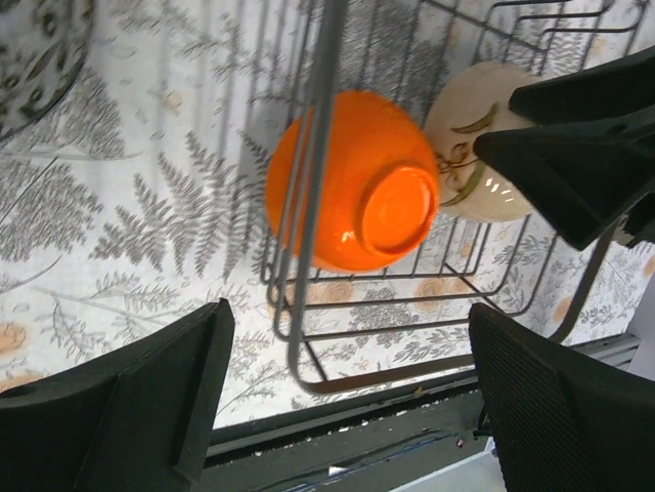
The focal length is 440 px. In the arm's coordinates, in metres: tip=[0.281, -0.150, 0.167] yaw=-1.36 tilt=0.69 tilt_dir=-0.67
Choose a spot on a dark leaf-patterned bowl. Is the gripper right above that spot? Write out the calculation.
Dark leaf-patterned bowl: pixel (0, 46)
Where the gripper would land: (211, 185)
Gap right in the picture ~ -0.081 m
Gap up in the picture ~ 0.079 m
Picture right, in the arm's axes = (cos(yaw), sin(yaw)) = (cos(-1.36), sin(-1.36)) = (0.209, -0.978)
Picture up, in the arm's axes = (-sin(yaw), cos(yaw)) = (0.978, 0.209)
Move = gap right * picture right + gap up * picture up = -0.081 * (0.209, -0.978) + 0.079 * (0.978, 0.209) = (0.060, 0.096) m
Target = tip + move = (0.281, -0.150) + (0.060, 0.096) = (0.341, -0.054) m
Length of the move = sqrt(0.060**2 + 0.096**2) = 0.113 m
Lined up (within 0.02 m)? 0.113 >= 0.02, so no
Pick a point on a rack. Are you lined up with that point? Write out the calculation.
Rack: pixel (519, 31)
Where the gripper would land: (211, 185)
Gap right in the picture ~ 0.256 m
Gap up in the picture ~ 0.088 m
Picture right, in the arm's axes = (cos(yaw), sin(yaw)) = (cos(-1.36), sin(-1.36)) = (0.209, -0.978)
Picture up, in the arm's axes = (-sin(yaw), cos(yaw)) = (0.978, 0.209)
Move = gap right * picture right + gap up * picture up = 0.256 * (0.209, -0.978) + 0.088 * (0.978, 0.209) = (0.140, -0.232) m
Target = tip + move = (0.281, -0.150) + (0.140, -0.232) = (0.421, -0.382) m
Length of the move = sqrt(0.140**2 + (-0.232)**2) = 0.271 m
Lined up (within 0.02 m)? 0.271 >= 0.02, so no
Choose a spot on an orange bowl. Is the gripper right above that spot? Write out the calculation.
Orange bowl: pixel (380, 189)
Where the gripper would land: (211, 185)
Gap right in the picture ~ 0.068 m
Gap up in the picture ~ 0.008 m
Picture right, in the arm's axes = (cos(yaw), sin(yaw)) = (cos(-1.36), sin(-1.36)) = (0.209, -0.978)
Picture up, in the arm's axes = (-sin(yaw), cos(yaw)) = (0.978, 0.209)
Move = gap right * picture right + gap up * picture up = 0.068 * (0.209, -0.978) + 0.008 * (0.978, 0.209) = (0.022, -0.065) m
Target = tip + move = (0.281, -0.150) + (0.022, -0.065) = (0.303, -0.215) m
Length of the move = sqrt(0.022**2 + (-0.065)**2) = 0.069 m
Lined up (within 0.02 m)? 0.069 >= 0.02, so no
